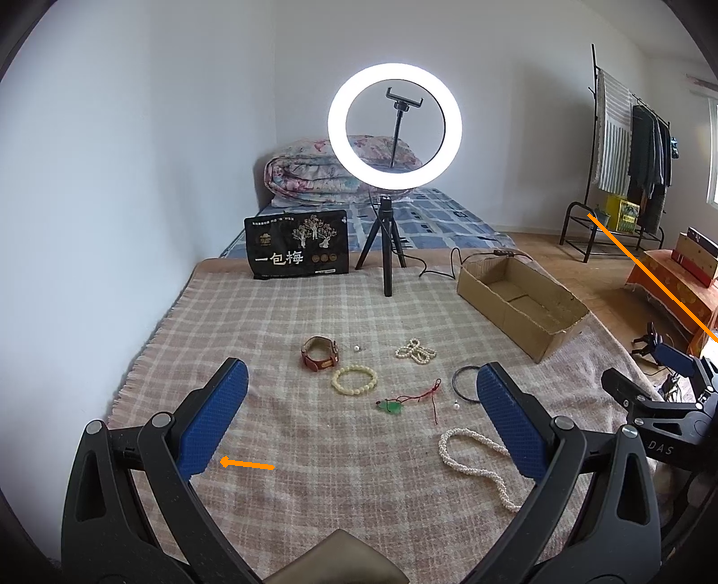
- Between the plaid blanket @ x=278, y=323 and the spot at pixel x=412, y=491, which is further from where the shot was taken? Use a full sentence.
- Of the spot at pixel x=412, y=491 and the plaid blanket @ x=278, y=323, the one with the larger depth is the plaid blanket @ x=278, y=323.
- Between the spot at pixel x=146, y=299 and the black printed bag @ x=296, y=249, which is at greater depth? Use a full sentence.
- Of the spot at pixel x=146, y=299 and the black printed bag @ x=296, y=249, the one farther from the camera is the black printed bag @ x=296, y=249.
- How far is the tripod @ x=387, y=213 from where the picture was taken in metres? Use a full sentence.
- The camera sees the tripod @ x=387, y=213 at a depth of 0.56 m.
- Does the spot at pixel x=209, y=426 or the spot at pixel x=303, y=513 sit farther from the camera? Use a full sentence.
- Out of the spot at pixel x=209, y=426 and the spot at pixel x=303, y=513, the one further from the camera is the spot at pixel x=303, y=513.
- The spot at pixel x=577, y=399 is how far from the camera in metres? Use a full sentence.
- The photo places the spot at pixel x=577, y=399 at a depth of 0.30 m.
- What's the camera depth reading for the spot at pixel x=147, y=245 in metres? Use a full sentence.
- The spot at pixel x=147, y=245 sits 0.43 m from the camera.
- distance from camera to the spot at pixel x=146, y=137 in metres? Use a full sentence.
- In camera coordinates, the spot at pixel x=146, y=137 has a depth of 0.38 m.
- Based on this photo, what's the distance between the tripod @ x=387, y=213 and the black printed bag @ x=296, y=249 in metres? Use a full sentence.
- The distance of the tripod @ x=387, y=213 from the black printed bag @ x=296, y=249 is about 0.22 m.
